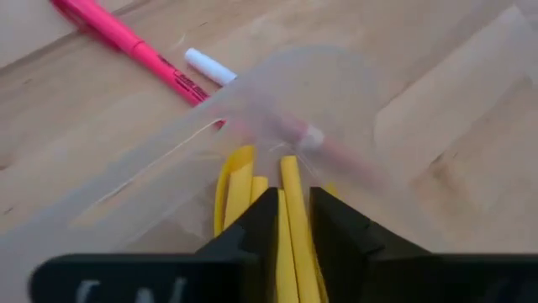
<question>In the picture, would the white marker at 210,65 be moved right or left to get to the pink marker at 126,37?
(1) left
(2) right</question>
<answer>(1) left</answer>
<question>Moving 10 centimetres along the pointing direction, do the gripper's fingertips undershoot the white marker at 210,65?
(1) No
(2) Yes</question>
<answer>(1) No</answer>
